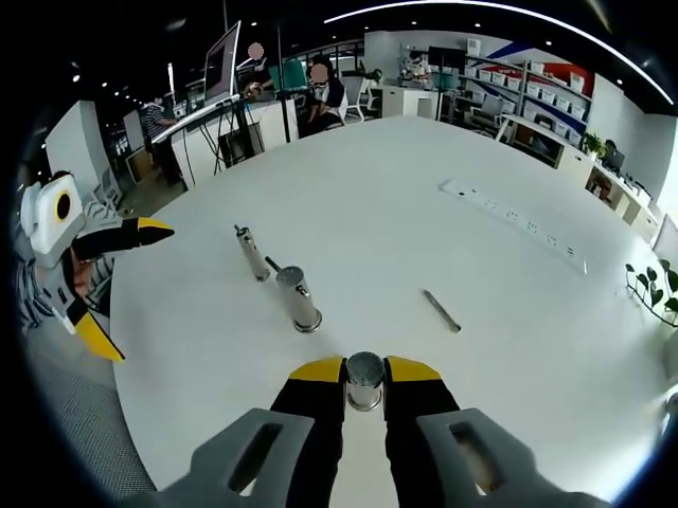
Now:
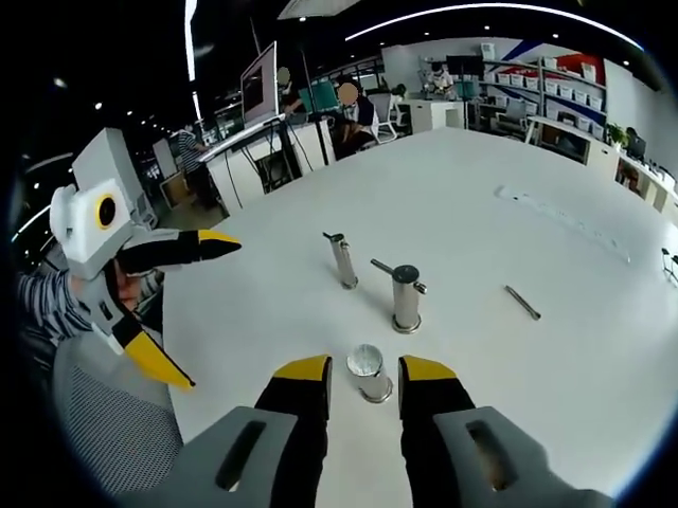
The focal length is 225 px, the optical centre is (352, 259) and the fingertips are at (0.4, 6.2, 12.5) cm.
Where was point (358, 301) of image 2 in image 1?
[269, 294]
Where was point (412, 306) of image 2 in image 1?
[305, 306]
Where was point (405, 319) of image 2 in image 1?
[301, 318]
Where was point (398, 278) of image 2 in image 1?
[282, 281]
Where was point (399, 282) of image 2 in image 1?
[282, 284]
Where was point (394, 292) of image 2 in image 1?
[283, 292]
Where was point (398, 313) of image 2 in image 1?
[293, 313]
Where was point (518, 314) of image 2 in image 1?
[435, 323]
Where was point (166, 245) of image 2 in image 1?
[112, 232]
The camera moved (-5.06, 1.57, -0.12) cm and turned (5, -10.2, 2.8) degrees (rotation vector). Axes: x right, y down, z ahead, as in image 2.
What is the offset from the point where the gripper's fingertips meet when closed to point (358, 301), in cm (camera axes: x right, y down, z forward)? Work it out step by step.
Same point in image 1: (269, 294)
Lens distortion: too large to triangulate
Depth by eye: about 22.3 cm
Right of the camera = (x - centre x) * depth / focal length = (358 - 352) * 22.3 / 225 = 0.6 cm
Down from the camera = (y - centre y) * depth / focal length = (301 - 259) * 22.3 / 225 = 4.2 cm
From the fingertips = (right, down, depth) - fingertips = (0.6, 4.2, 22.3) - (0.4, 6.2, 12.5) = (0.2, -2.0, 9.8) cm
Would the fingertips close on that exact spot? no
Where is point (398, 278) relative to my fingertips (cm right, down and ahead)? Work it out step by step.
Same point in image 1: (282, 281)
Lens distortion: small
With the camera's turn undone = (282, 281) rotated by (-5, 10.2, -2.8) degrees = (325, 302)
Shift in x = 325 - 398 = -73 px
Pixels from centre = 325 - 352 = -27 px
Depth = (focal length * move right - pixels from centre * move ahead) / shift = (225 * (-5.06) - (-27) * (-0.12)) / (-73) = (-1138.5 - 3.24) / (-73) = -1141.74 / (-73) = 15.6 cm
Right of the camera = (x - centre x) * depth / focal length = (398 - 352) * 15.6 / 225 = 3.2 cm
Down from the camera = (y - centre y) * depth / focal length = (278 - 259) * 15.6 / 225 = 1.3 cm
From the fingertips = (right, down, depth) - fingertips = (3.2, 1.3, 15.6) - (0.4, 6.2, 12.5) = (2.8, -4.9, 3.1) cm
Would the fingertips close on that exact spot? no
